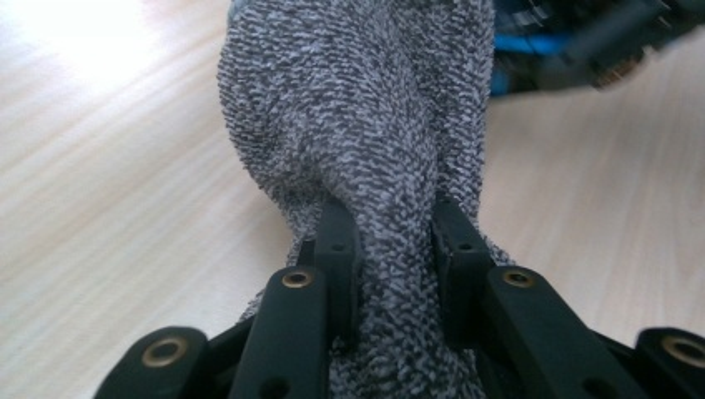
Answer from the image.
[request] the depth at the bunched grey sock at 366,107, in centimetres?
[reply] About 8.6 cm.
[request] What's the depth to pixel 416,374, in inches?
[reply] About 2.8 in.
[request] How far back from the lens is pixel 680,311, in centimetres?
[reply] About 18.7 cm.
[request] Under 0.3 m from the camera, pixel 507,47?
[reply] Yes.
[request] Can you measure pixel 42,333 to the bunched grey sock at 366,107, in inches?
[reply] About 5.9 in.
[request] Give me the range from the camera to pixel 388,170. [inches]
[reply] About 3.2 in.
